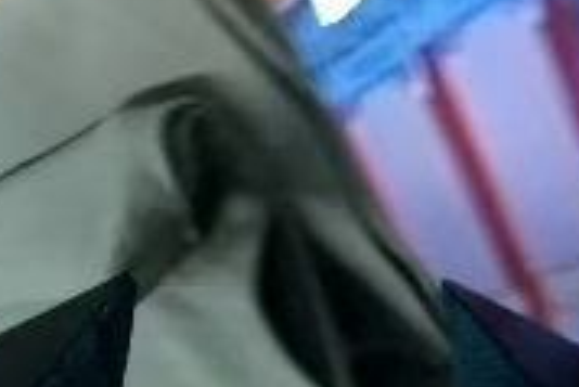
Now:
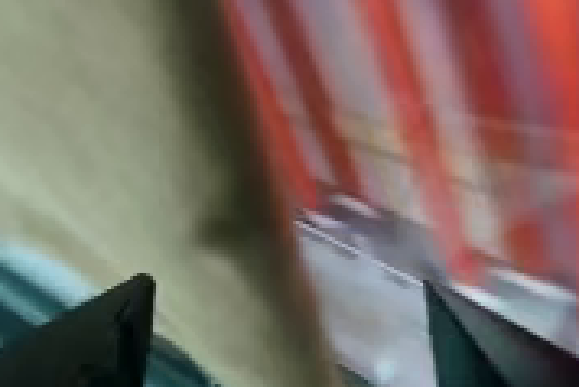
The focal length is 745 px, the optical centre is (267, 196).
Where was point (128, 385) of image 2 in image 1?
on the gripper
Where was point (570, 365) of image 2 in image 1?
on the gripper
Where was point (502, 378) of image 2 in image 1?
on the gripper
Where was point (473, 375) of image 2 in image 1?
on the gripper
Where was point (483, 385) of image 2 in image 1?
on the gripper
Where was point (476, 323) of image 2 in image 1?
on the gripper
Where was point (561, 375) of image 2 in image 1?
on the gripper
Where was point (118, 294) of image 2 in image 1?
on the gripper
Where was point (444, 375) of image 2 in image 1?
on the gripper
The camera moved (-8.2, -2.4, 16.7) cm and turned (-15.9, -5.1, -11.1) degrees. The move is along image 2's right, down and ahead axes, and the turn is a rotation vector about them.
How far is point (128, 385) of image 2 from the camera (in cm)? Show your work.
In image 1: it moves with the camera, so can't triangulate
Depth ≈ 15.1 cm
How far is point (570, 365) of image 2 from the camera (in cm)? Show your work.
In image 1: it moves with the camera, so can't triangulate
Depth ≈ 12.1 cm
